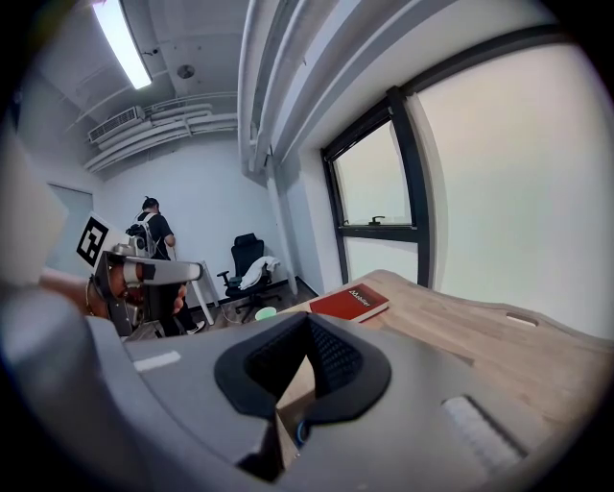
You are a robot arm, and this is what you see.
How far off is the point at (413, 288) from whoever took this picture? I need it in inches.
20.3 in.
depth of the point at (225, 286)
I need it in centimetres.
209.1 cm.
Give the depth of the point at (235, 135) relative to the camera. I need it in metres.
1.908 m.
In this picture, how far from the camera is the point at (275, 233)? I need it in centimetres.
234.2 cm.
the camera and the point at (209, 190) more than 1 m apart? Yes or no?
Yes.
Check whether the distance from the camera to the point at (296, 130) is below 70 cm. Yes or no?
No.
